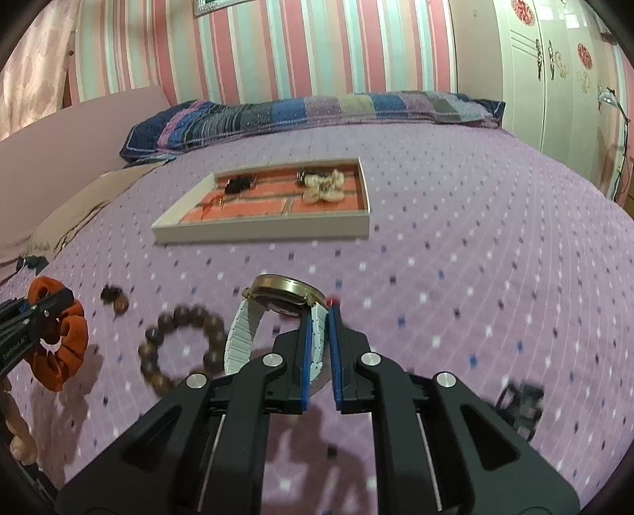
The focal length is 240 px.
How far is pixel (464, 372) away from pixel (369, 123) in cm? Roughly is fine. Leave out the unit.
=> 113
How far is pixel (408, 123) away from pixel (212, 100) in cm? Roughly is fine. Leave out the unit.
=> 145
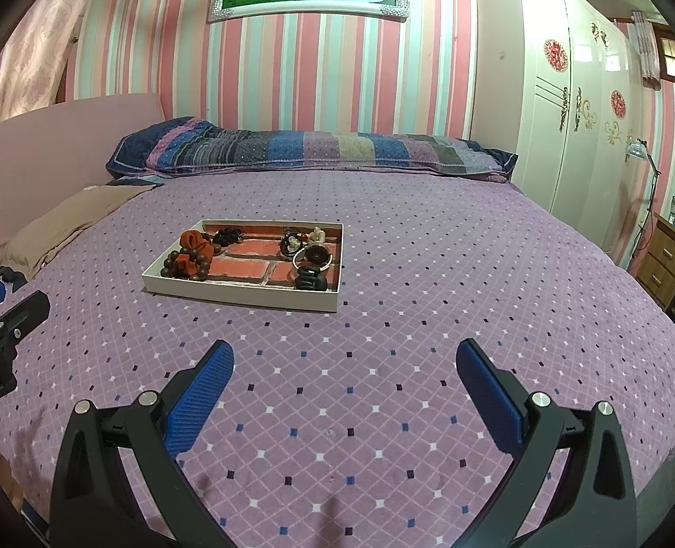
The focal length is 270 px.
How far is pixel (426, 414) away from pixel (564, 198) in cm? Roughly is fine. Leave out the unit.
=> 186
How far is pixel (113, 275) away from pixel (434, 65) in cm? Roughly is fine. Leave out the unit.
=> 207
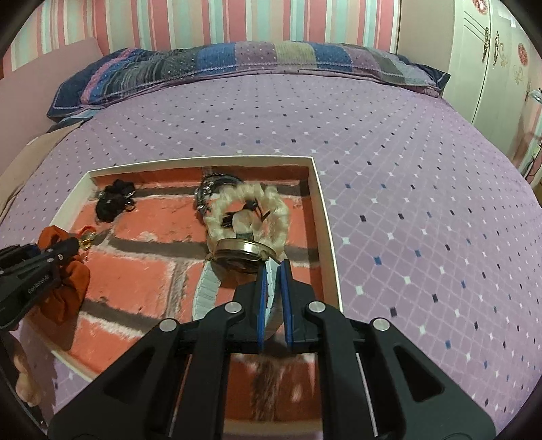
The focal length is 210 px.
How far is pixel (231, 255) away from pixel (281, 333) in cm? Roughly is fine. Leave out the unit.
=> 7
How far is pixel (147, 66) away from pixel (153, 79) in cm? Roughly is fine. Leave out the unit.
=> 13
